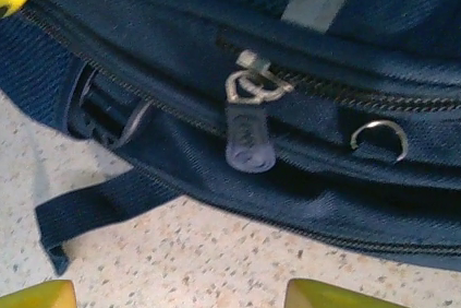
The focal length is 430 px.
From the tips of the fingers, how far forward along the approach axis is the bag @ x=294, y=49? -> ~0.8 inches
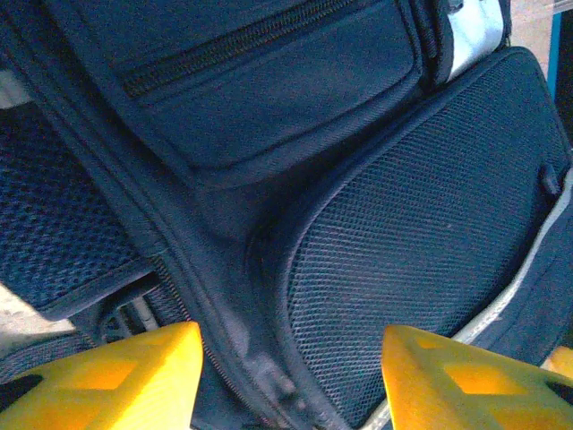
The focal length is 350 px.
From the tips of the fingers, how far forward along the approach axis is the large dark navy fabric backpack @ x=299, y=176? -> ~2.3 inches
